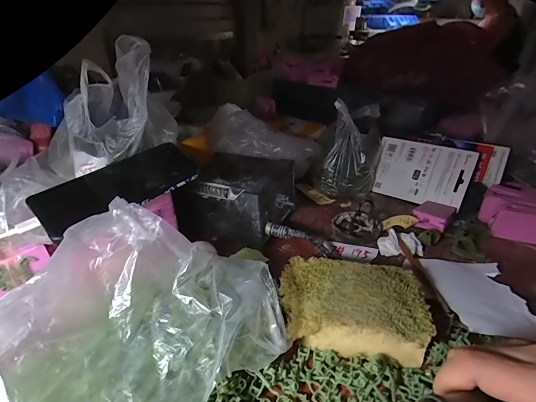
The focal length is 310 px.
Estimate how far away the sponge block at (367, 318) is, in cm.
31.5
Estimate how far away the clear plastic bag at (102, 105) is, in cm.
35.9
